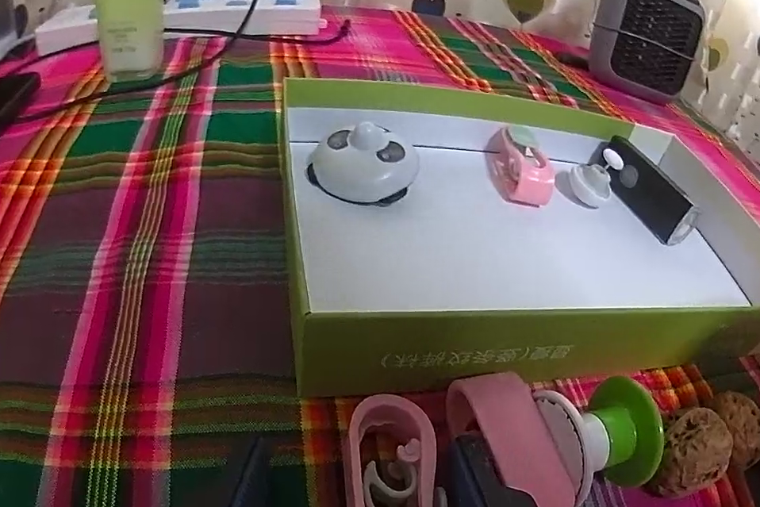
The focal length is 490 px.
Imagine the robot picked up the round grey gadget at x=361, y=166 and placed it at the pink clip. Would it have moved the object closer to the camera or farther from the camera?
closer
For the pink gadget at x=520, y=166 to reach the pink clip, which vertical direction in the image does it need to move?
down
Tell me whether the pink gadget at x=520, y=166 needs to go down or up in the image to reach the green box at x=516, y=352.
down
